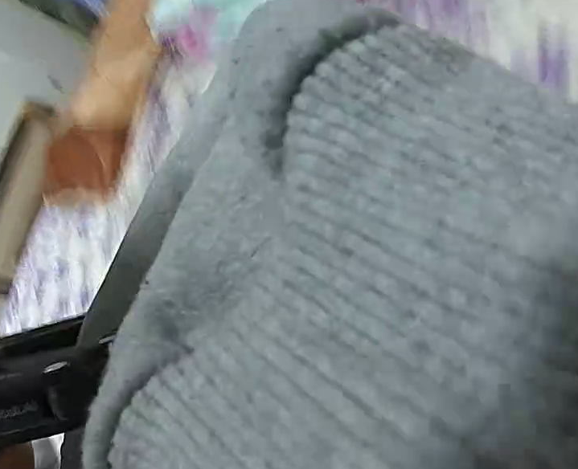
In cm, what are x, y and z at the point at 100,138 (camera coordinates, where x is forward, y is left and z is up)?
(67.1, 27.0, 14.4)

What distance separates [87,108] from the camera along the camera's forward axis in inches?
26.87

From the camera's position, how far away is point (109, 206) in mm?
674

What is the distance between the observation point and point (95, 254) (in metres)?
0.653

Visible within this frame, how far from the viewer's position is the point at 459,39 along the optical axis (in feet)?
0.959

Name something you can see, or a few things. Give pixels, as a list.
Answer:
- ribbed waistband (413,317)

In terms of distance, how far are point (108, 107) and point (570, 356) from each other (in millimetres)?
722

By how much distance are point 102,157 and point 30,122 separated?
95.3cm

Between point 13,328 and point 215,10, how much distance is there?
2.347 feet

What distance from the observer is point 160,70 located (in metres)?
0.681

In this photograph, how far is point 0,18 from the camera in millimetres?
1295

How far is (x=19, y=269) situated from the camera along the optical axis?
0.938m

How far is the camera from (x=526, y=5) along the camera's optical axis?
26.1cm

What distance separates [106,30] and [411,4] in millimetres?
627

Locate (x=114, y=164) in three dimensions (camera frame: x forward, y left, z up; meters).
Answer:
(0.667, 0.245, 0.104)
